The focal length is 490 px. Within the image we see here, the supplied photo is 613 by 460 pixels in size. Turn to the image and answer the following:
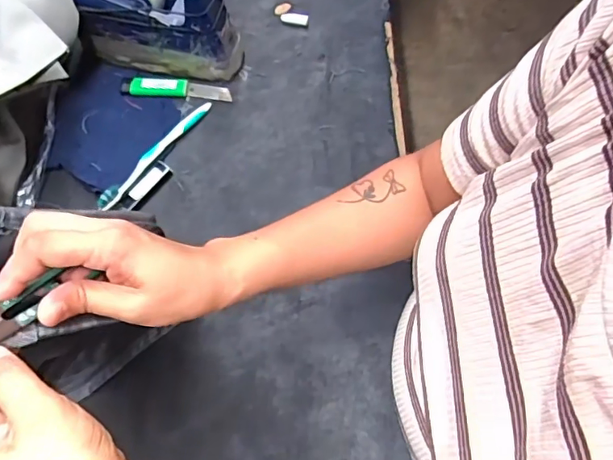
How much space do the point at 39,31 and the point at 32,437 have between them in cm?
40.0

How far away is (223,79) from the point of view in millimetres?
613

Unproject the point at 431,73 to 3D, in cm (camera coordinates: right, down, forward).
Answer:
(40.8, -51.0, 160.0)

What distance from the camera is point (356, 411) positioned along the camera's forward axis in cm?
45.9

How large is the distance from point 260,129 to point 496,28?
1431 mm

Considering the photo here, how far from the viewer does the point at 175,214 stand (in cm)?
54.7

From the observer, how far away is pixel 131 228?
11.51 inches

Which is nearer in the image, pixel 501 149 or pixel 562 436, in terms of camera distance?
pixel 562 436

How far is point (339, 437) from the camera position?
1.477 feet

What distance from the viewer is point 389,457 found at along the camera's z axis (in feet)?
1.442

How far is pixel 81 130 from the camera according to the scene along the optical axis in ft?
1.889

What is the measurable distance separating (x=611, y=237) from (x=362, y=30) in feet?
1.685

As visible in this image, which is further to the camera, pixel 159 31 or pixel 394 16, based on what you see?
pixel 394 16

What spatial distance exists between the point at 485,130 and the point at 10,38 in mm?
447

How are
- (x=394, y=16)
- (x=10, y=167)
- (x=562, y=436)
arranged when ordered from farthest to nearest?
(x=394, y=16), (x=10, y=167), (x=562, y=436)

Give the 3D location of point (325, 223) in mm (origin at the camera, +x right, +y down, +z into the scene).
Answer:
(14, -4, 360)

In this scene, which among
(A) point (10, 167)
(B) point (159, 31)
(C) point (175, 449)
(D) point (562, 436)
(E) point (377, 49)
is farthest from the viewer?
(E) point (377, 49)

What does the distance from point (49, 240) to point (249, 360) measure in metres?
0.257

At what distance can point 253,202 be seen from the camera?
545mm

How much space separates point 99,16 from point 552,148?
1.708ft

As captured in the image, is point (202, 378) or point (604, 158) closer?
point (604, 158)

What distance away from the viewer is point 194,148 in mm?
580

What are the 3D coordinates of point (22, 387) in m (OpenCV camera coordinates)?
(-0.137, 0.076, 0.238)
